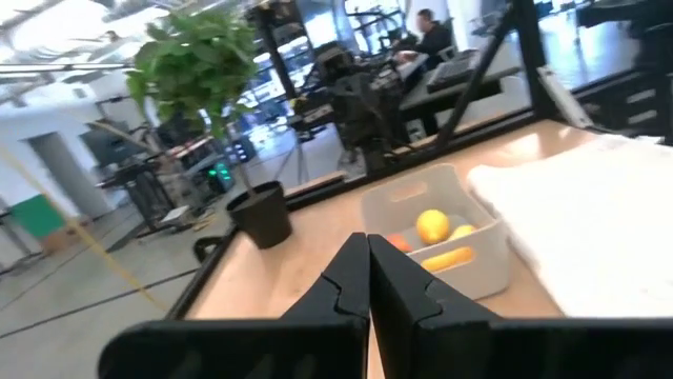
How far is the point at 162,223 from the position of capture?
412.6 centimetres

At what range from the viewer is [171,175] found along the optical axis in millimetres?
4153

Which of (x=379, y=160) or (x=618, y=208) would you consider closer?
(x=618, y=208)

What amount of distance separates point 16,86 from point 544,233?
255.70 inches

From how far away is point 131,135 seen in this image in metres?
3.91

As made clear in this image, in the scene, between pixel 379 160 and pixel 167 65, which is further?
pixel 379 160

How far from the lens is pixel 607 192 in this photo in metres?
0.37

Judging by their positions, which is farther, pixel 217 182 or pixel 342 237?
pixel 217 182

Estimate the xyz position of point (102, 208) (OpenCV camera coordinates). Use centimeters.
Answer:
(-375.1, 24.9, 534.6)

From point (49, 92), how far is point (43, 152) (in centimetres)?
86.6

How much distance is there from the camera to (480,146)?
2.229ft

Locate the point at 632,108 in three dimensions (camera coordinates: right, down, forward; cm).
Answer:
(57.6, -16.5, 66.2)

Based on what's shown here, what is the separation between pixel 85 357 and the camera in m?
2.25

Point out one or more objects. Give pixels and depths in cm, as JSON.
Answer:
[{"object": "tub", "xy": [478, 267], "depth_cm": 31.3}, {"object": "round fruit", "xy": [431, 225], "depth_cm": 41.4}]

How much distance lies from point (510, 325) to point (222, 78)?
0.57 metres

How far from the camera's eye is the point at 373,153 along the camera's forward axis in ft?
2.45

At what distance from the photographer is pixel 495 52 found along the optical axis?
658 millimetres

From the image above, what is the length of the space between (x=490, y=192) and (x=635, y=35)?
0.55 m
